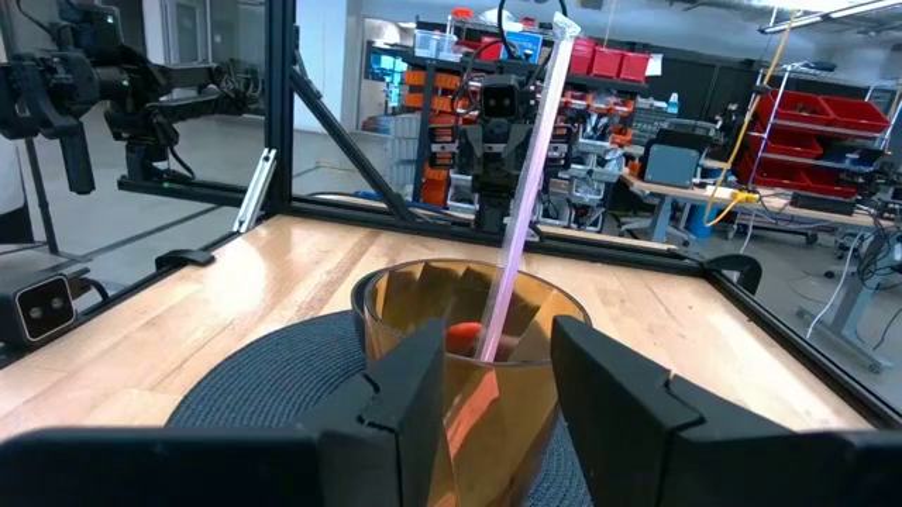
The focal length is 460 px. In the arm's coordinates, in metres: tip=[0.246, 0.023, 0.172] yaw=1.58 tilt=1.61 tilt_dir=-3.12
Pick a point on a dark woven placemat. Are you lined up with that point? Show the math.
Dark woven placemat: pixel (289, 368)
Going straight down, the gripper lands: below the picture
Error right in the picture ≈ -0.129 m
Error up in the picture ≈ 0.231 m
Picture right, in the arm's axes = (cos(yaw), sin(yaw)) = (cos(1.58), sin(1.58)) = (-0.009, 1.000)
Picture up, in the arm's axes = (-sin(yaw), cos(yaw)) = (-1.000, -0.009)
Move = error right × picture right + error up × picture up = -0.129 × (-0.009, 1.000) + 0.231 × (-1.000, -0.009) = (-0.230, -0.131) m
Target = tip + move = (0.246, 0.023) + (-0.230, -0.131) = (0.016, -0.108) m
Length of the move = √((-0.230)² + (-0.131)²) = 0.265 m
Lined up (within 0.02 m)? 0.265 ≥ 0.02, so no
